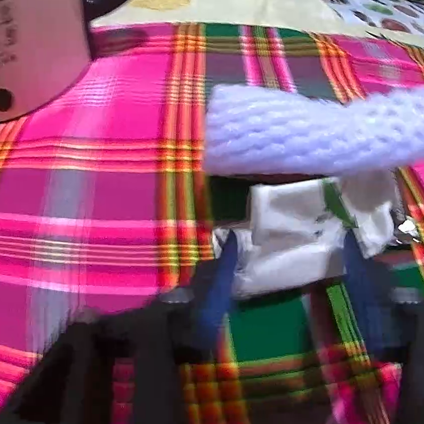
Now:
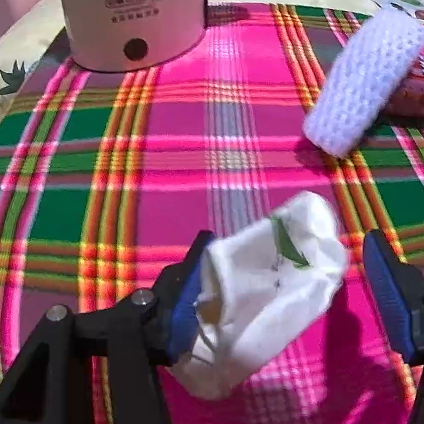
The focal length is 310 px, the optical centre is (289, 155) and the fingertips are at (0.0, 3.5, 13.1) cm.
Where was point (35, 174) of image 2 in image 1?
out of view
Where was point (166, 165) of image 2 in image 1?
out of view
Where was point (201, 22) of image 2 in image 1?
[84, 56]
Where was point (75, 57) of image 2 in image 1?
out of view
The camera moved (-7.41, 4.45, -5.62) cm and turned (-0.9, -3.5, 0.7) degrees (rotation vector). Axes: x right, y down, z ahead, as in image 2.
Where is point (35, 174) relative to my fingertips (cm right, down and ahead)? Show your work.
In image 1: out of view, so can't triangulate
Depth ~ 14.3 cm
Right of the camera ~ -15.6 cm
Down from the camera ~ 1.2 cm
From the fingertips = (right, down, depth) - fingertips = (-15.6, 1.2, 14.3) - (0.0, 3.5, 13.1) = (-15.6, -2.3, 1.2) cm
Between the fingers? no
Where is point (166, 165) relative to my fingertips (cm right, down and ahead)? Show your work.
In image 1: out of view, so can't triangulate
Depth ~ 16.8 cm
Right of the camera ~ -7.1 cm
Down from the camera ~ 0.6 cm
From the fingertips = (right, down, depth) - fingertips = (-7.1, 0.6, 16.8) - (0.0, 3.5, 13.1) = (-7.1, -2.9, 3.7) cm
Between the fingers? no
